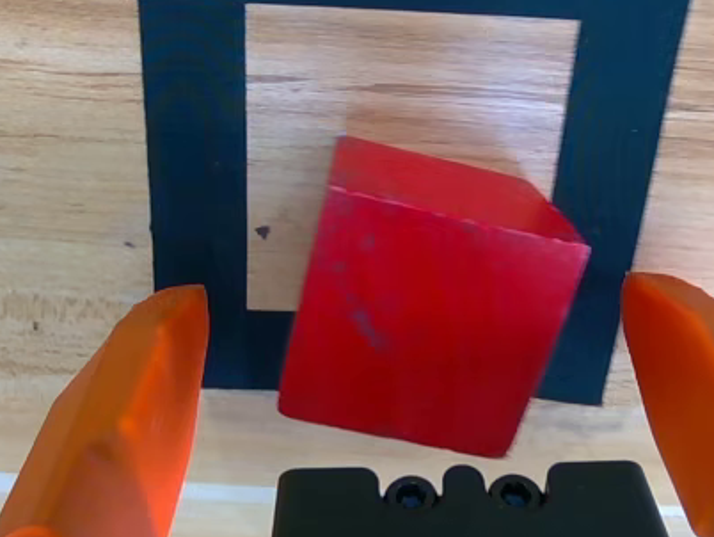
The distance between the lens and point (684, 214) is 0.142 meters.
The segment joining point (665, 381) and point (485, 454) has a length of 0.036 meters.
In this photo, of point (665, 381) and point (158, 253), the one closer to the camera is point (665, 381).
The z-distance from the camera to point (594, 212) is 0.143 meters.
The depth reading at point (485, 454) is 0.114 meters.
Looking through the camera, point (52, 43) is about 0.132 meters away.
